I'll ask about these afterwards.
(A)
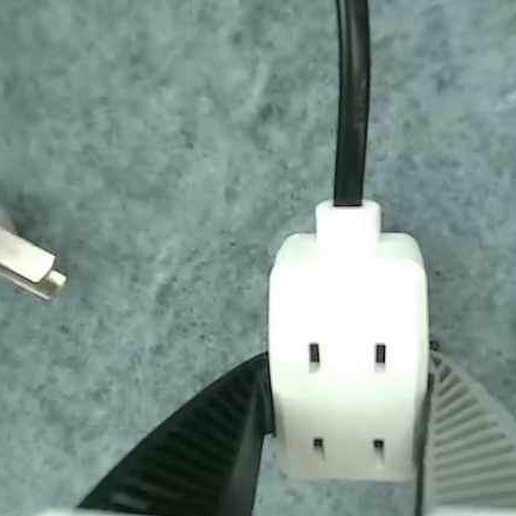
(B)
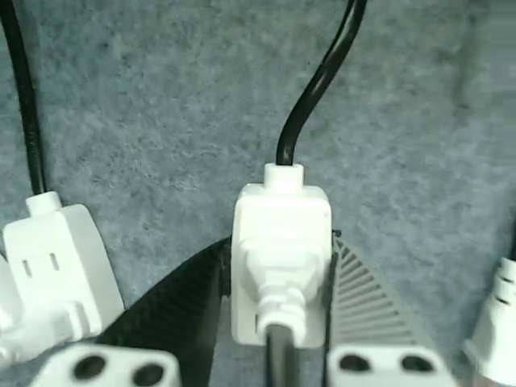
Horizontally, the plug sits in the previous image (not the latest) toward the right.
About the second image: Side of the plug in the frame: left.
